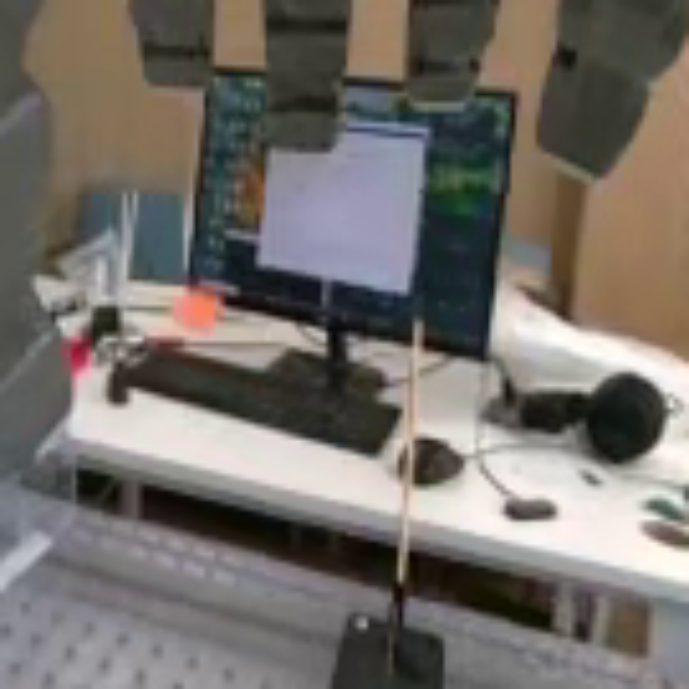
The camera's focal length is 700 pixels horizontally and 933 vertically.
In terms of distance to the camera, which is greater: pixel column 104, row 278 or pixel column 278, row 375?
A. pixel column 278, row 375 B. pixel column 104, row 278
B
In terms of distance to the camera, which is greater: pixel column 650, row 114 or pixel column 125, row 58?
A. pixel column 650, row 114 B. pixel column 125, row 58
B
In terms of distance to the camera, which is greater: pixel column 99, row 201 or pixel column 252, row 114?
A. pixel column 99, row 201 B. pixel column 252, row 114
A
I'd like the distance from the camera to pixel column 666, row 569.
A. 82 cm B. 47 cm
A
